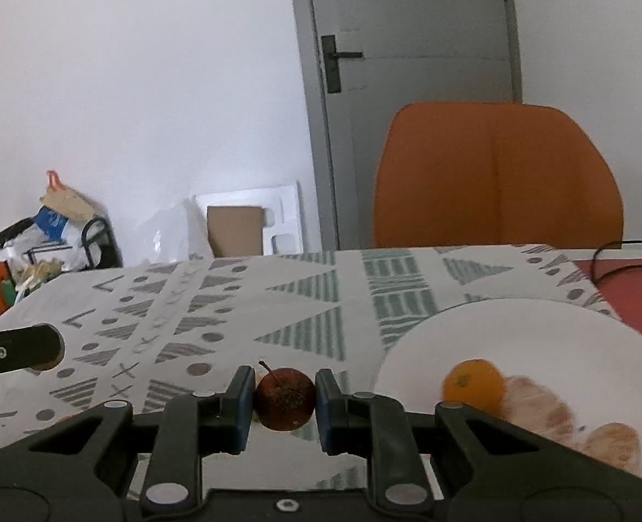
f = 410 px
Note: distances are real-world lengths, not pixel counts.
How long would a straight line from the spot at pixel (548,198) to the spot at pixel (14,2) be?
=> 2.397 metres
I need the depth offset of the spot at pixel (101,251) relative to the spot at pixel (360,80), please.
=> 0.242 metres
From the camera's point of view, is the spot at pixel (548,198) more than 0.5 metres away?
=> yes
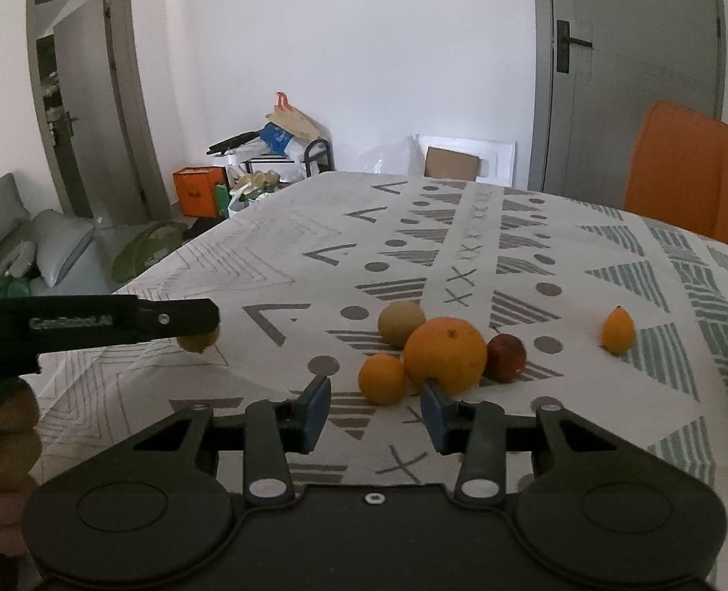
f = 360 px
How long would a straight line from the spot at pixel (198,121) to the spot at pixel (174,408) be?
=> 2.464 metres
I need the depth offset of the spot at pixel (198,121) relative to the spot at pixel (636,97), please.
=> 1.065 metres
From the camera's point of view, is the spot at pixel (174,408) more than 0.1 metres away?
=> yes
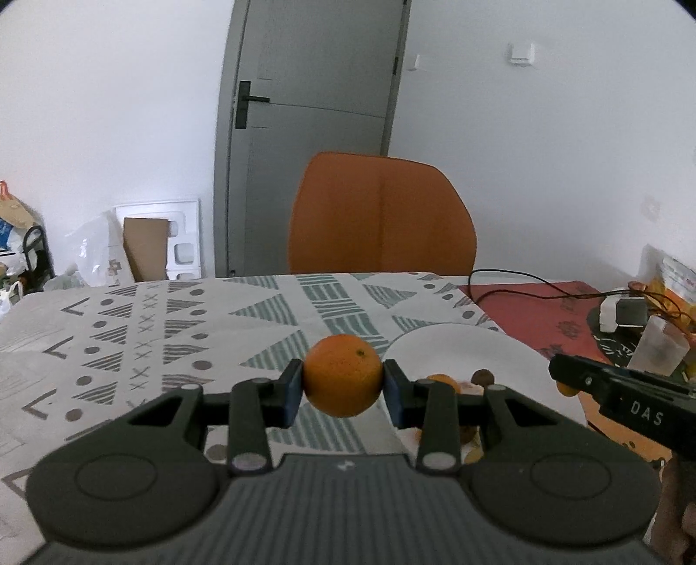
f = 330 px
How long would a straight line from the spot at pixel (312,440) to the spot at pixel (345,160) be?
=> 0.616 metres
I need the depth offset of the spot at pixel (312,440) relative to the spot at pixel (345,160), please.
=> -0.458 metres
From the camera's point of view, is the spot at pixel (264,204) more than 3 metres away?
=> no
